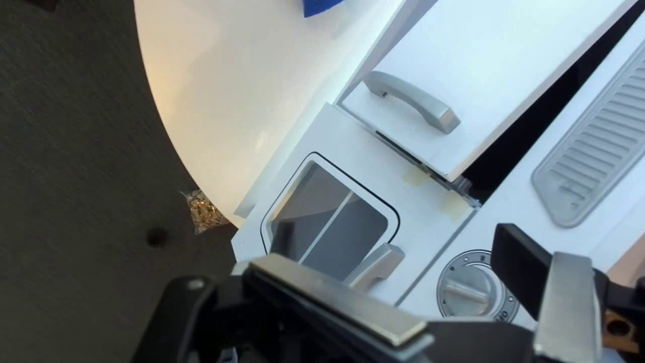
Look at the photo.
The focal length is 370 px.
Query: Depth check: which is nearer the camera, point (441, 313) or point (116, 76)?
Result: point (441, 313)
Query: How far is the oven handle near (375, 267) from the knob near (468, 290)? In millimeters, please. A rough figure will do. Say it as you would aloud.
Result: seventy-seven millimetres
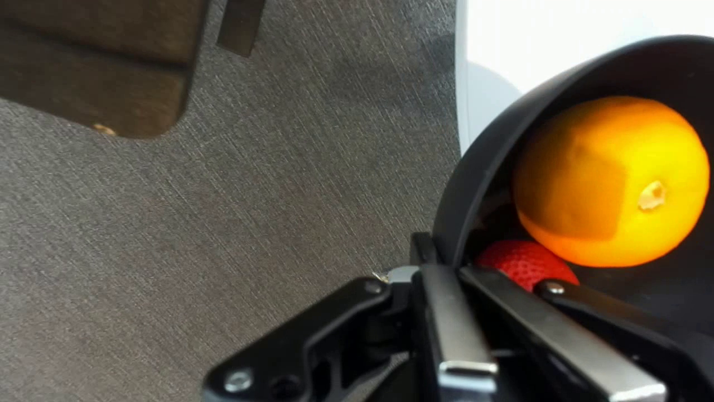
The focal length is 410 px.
Query: How far is point (237, 258) from point (18, 347)? In millimeters, please. A rough figure will do. Say it as you would aloud.
Result: six hundred seventy-six millimetres
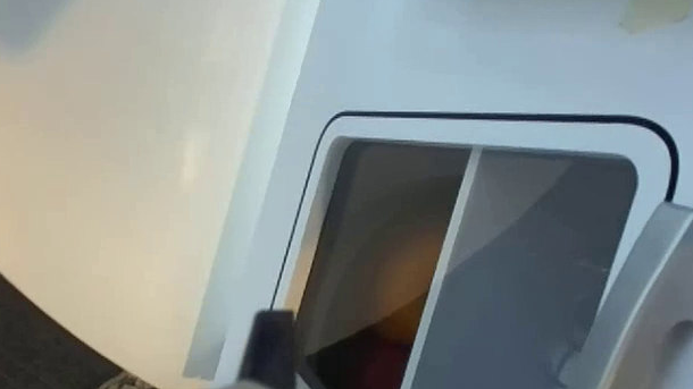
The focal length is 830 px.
Query: How far is point (551, 177) from the handle near (640, 323)? In millimeters, please. A rough figure will do. Say it as you would aloud.
Result: ninety-five millimetres
